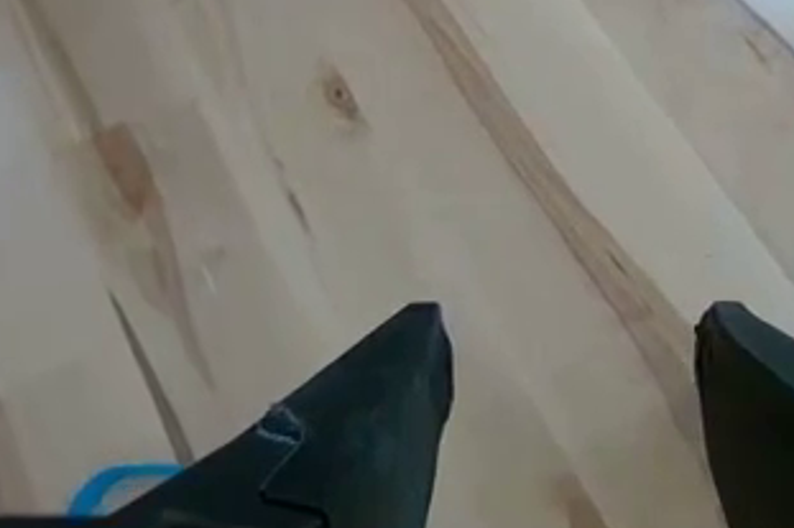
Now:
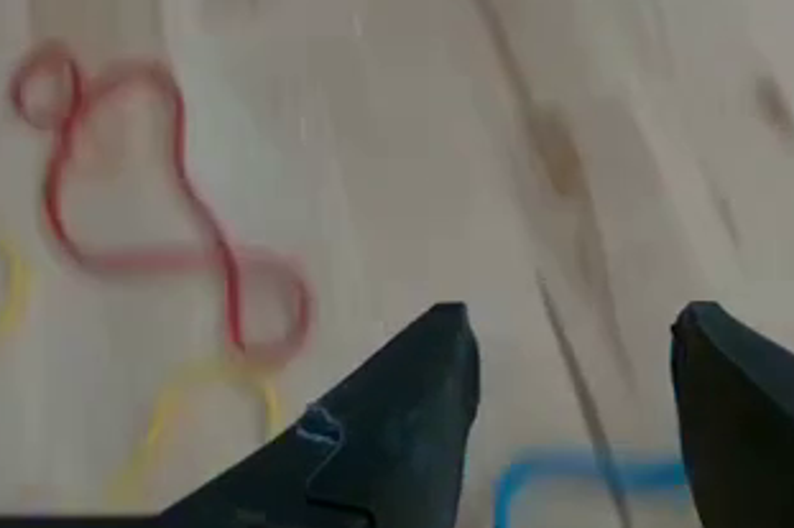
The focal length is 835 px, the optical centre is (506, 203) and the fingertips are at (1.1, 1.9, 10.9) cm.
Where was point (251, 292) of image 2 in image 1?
out of view
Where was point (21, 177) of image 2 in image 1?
out of view
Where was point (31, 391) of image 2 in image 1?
out of view
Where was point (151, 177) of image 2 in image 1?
out of view
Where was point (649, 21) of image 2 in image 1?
[218, 27]
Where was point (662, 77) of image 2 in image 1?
[233, 81]
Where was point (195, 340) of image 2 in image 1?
out of view
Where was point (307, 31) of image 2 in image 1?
out of view
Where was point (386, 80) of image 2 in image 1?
out of view
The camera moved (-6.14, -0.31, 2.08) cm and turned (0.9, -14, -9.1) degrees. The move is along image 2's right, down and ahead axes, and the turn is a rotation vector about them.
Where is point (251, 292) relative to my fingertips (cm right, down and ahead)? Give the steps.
Match in image 1: out of view, so can't triangulate
Depth by eye ≈ 22.5 cm
Right of the camera = (x - centre x) × depth / focal length = (251 - 506) × 22.5 / 835 = -6.9 cm
Down from the camera = (y - centre y) × depth / focal length = (292 - 203) × 22.5 / 835 = 2.4 cm
Offset = (right, down, depth) - fingertips = (-6.9, 2.4, 22.5) - (1.1, 1.9, 10.9) = (-8.0, 0.5, 11.6) cm
Between the fingers? no
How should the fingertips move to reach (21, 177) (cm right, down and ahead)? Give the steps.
Match in image 1: out of view, so can't triangulate
Depth by eye ≈ 24.4 cm
Right of the camera = (x - centre x) × depth / focal length = (21 - 506) × 24.4 / 835 = -14.2 cm
Down from the camera = (y - centre y) × depth / focal length = (177 - 203) × 24.4 / 835 = -0.8 cm
Offset = (right, down, depth) - fingertips = (-14.2, -0.8, 24.4) - (1.1, 1.9, 10.9) = (-15.3, -2.7, 13.5) cm
Between the fingers? no
